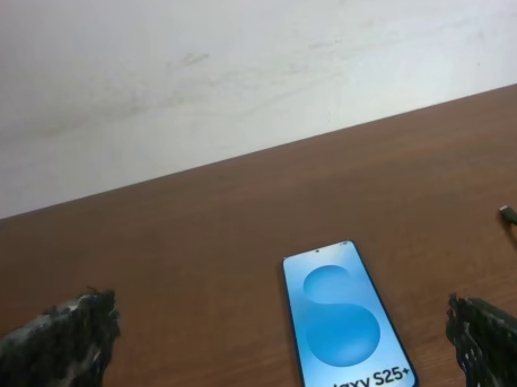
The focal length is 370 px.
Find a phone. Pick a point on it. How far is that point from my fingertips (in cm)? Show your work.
Where the fingertips would meet: at (287, 314), depth ≈ 9.5 cm
Phone: at (351, 353), depth ≈ 26.8 cm
Ahead = object depth − fingertip depth = 26.8 − 9.5 = 17.3 cm
Right of the fingertips ≈ 4.5 cm
Down from the fingertips ≈ 9.0 cm
Total distance = √(ahead² + right² + down²) = √(17.3² + 4.5² + 9.0²) = 20.0 cm
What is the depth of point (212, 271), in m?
0.386
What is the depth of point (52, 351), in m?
0.071
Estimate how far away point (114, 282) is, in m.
0.406
